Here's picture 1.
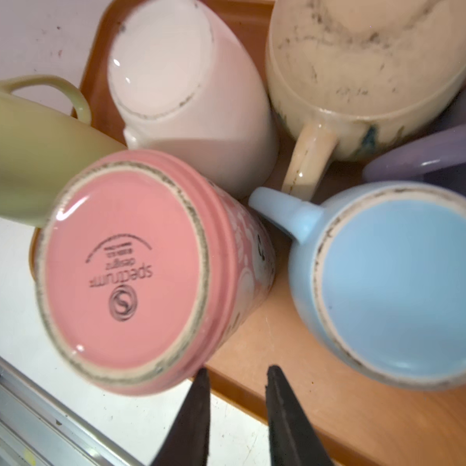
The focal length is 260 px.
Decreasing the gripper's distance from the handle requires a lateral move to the right.
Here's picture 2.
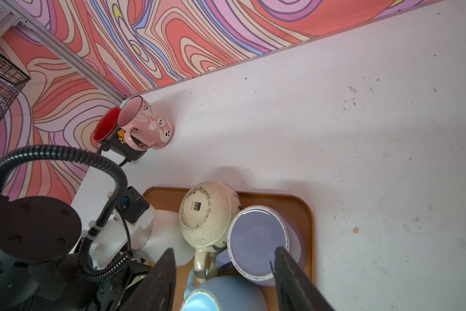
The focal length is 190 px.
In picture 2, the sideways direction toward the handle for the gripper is left.
